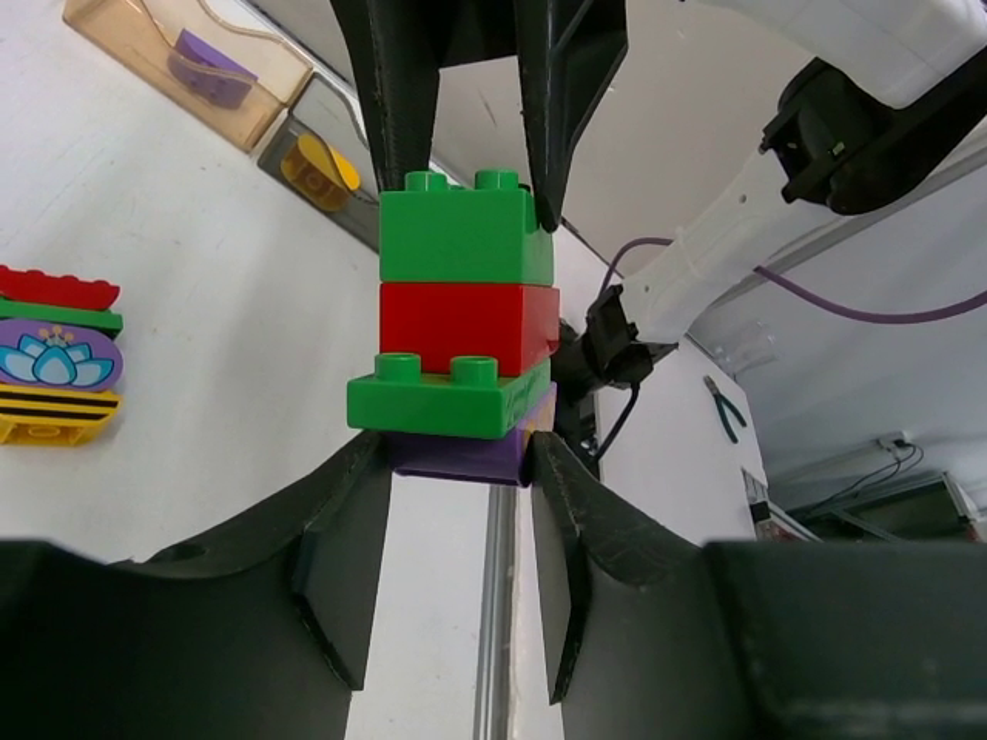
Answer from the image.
Across the image, toward the purple lego at <193, 54>, which way does the green brick at <443, 232> need to go? Left or right?
A. right B. left
B
Hey, can you tell me if the purple lego at <193, 54> is narrower than 6.2 cm?
A. No B. Yes
B
Is the green brick at <443, 232> a place that the purple lego at <193, 54> reaches by moving closer to the camera or farther from the camera?
A. farther B. closer
B
The green brick at <443, 232> is the goal: which vertical direction on screen gets the purple lego at <193, 54> there?
A. down B. up
A
